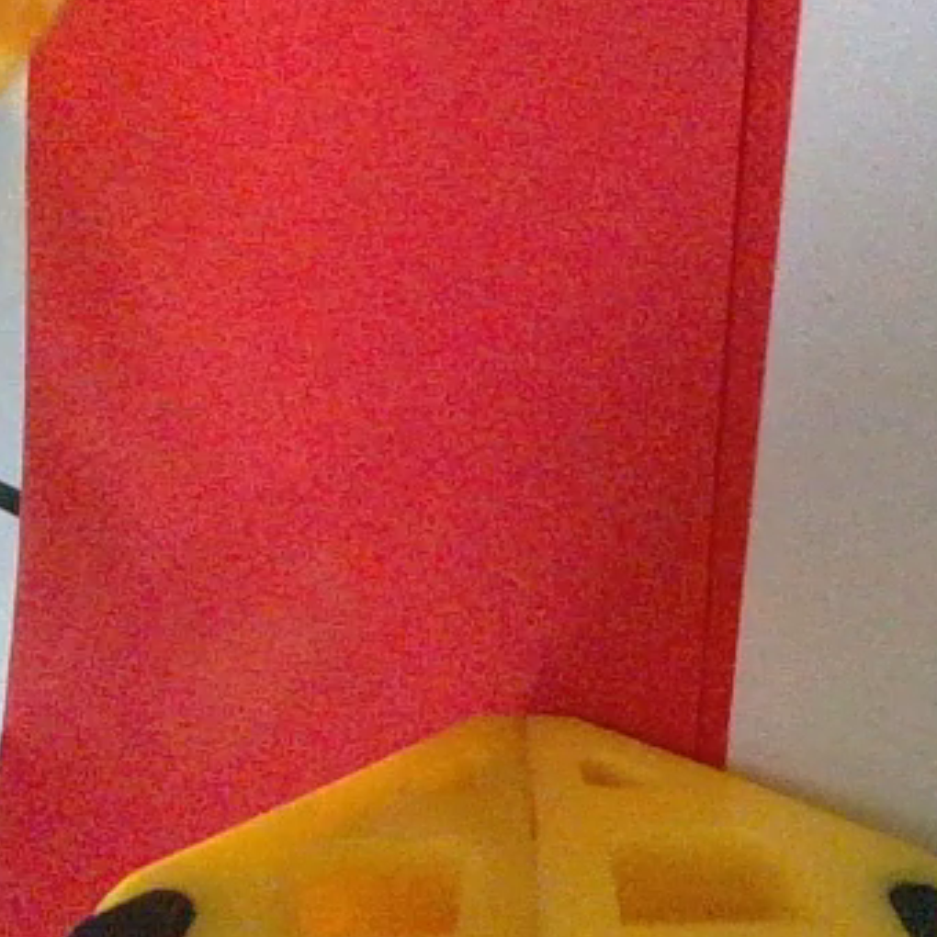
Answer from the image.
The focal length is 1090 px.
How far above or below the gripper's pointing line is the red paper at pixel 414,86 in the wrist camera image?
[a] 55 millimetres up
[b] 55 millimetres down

[a]

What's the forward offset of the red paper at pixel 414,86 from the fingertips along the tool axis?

16 millimetres

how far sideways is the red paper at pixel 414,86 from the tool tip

10 millimetres to the left

